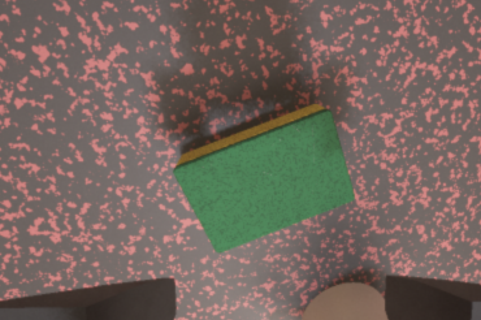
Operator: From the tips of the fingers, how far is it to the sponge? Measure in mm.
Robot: 99 mm.
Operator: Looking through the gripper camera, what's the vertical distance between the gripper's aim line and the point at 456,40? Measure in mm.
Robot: Up: 123 mm.
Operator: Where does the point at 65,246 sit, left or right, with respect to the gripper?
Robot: Left.
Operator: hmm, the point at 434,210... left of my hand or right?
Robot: Right.
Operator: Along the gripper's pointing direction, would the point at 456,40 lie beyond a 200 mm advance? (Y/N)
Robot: N.
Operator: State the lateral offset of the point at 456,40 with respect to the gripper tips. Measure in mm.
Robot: Right: 127 mm.
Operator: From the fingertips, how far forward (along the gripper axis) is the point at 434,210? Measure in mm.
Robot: 159 mm.
